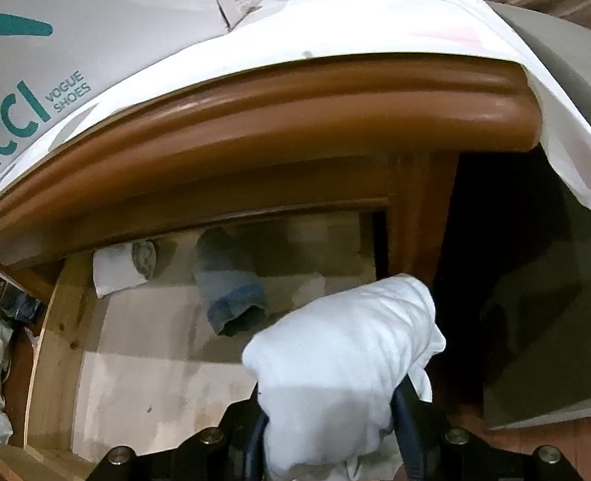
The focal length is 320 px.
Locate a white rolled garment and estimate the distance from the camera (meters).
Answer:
(344,378), 0.080 meters

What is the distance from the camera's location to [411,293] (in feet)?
0.360

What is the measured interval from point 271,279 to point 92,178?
0.705ft

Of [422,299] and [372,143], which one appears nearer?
[372,143]

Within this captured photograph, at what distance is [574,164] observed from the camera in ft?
0.263

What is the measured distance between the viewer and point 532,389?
179 millimetres

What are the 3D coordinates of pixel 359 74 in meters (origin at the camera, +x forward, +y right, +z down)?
(0.073, 0.015, -0.043)

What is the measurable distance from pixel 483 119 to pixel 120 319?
0.381 meters

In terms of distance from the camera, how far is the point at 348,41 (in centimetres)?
7.4

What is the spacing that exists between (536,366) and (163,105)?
11.03 inches

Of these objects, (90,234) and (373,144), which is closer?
(373,144)

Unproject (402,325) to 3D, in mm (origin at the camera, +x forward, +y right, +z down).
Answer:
(95, 34, 27)

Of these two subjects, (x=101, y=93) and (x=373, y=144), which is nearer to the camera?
(x=373, y=144)

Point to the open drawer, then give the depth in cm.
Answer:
(142,373), 27.8 cm

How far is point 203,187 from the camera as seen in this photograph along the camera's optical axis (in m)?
0.144

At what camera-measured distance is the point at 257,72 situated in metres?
0.079

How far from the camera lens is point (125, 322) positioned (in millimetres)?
320

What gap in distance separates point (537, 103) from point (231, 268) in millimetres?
241

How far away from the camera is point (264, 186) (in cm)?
14.3
